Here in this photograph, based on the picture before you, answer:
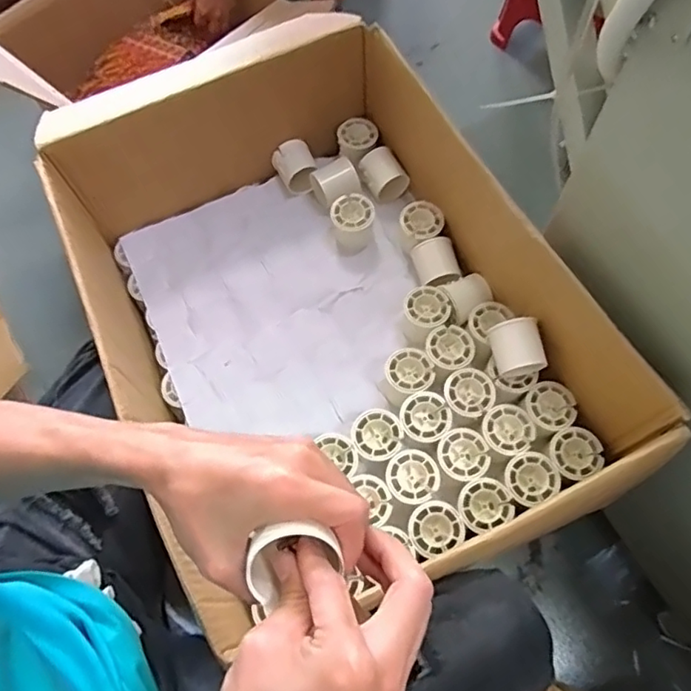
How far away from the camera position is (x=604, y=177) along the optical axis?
580 millimetres

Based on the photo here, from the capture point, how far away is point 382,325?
0.719 m

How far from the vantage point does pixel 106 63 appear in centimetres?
120.7

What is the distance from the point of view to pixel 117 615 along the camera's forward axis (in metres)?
0.492

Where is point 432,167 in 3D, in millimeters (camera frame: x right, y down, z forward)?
(112, -230, 735)

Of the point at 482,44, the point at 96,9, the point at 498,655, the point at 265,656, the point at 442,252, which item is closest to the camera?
the point at 265,656

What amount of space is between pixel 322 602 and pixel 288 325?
47.6 centimetres

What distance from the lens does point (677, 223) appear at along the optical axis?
0.586 meters

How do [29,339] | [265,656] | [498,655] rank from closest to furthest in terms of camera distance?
[265,656] < [498,655] < [29,339]

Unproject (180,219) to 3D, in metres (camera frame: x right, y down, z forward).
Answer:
(-0.226, -0.174, 0.790)

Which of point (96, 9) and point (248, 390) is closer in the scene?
point (248, 390)

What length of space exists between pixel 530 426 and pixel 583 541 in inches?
13.24

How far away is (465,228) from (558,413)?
9.97 inches

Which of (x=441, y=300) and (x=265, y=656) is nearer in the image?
(x=265, y=656)

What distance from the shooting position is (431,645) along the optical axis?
45.1 cm

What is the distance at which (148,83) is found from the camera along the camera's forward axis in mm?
806

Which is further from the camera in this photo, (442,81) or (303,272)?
(442,81)

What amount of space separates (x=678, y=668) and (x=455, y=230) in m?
0.667

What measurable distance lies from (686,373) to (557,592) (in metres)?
0.384

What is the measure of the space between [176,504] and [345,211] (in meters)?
0.493

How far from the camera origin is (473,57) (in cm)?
128.1

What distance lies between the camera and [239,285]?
74.9 centimetres

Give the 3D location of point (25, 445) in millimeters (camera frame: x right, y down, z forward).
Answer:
(-193, 60, 348)
